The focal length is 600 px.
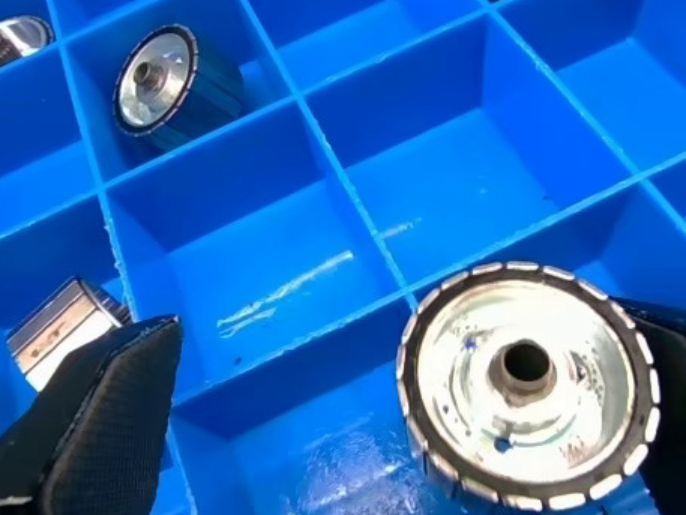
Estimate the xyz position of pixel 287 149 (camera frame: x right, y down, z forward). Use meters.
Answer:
(-0.014, -0.027, 0.149)

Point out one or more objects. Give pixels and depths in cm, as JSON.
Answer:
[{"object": "roller", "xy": [529, 385], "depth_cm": 8.4}]

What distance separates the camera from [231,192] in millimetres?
154

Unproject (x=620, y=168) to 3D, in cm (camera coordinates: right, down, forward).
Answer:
(5.6, -1.8, 12.1)

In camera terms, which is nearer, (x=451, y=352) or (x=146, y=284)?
(x=451, y=352)

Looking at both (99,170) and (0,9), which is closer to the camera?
(99,170)

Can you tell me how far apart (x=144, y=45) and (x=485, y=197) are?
105 mm

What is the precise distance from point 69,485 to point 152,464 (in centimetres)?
2.3

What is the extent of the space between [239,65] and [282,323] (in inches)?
3.42

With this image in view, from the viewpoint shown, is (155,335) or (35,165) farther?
(35,165)

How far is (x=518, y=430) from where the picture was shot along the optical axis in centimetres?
8.2

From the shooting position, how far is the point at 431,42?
142 mm

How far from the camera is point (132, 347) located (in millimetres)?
81

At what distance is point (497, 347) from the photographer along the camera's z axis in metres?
0.09

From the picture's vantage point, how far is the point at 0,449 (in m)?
0.06

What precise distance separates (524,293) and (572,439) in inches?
0.85

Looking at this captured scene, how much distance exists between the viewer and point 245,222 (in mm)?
163

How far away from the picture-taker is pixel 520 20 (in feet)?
0.49
